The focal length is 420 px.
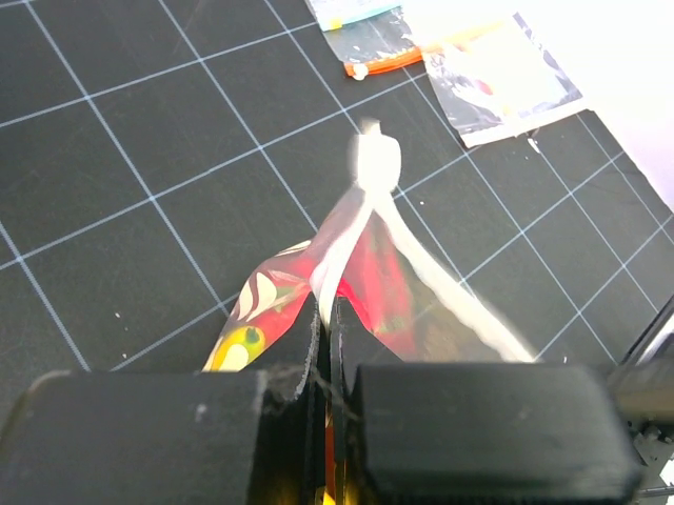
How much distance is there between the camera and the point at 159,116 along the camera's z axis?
370 mm

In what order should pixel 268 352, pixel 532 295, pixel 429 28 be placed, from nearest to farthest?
1. pixel 268 352
2. pixel 532 295
3. pixel 429 28

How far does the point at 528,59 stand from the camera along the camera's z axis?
54.7cm

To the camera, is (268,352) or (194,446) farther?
(268,352)

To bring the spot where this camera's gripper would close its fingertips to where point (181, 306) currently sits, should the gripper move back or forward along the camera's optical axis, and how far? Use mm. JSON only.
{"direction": "forward", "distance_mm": 180}

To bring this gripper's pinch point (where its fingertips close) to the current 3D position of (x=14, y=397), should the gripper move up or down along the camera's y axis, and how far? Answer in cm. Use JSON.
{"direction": "down", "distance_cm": 7.9}

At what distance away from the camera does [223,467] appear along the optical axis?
3.0 centimetres

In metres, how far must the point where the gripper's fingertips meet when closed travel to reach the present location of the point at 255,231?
0.231

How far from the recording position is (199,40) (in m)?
0.406

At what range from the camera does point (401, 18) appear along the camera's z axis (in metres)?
0.488

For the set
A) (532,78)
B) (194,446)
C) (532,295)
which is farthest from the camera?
(532,78)

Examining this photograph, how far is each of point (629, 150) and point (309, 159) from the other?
46.6cm

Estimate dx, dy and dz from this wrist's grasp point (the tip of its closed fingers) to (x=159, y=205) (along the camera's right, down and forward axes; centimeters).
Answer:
(-14.7, -6.0, 19.8)

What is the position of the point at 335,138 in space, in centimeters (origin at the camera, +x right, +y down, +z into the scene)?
(-0.3, -11.9, 42.1)

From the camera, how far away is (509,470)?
3.0cm

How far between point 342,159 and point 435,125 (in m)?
0.128

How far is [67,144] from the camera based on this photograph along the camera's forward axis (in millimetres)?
338

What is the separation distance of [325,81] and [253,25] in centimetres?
9.5

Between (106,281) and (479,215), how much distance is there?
36.5cm

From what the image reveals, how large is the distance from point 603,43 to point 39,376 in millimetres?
745

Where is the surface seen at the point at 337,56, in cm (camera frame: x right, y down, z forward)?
(-0.1, -21.8, 45.1)

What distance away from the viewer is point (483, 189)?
18.23 inches

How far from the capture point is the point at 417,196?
17.01 inches

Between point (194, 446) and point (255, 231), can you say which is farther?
point (255, 231)

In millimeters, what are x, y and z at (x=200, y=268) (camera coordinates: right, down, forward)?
(-114, 12, 342)

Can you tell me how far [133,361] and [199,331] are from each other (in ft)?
0.168
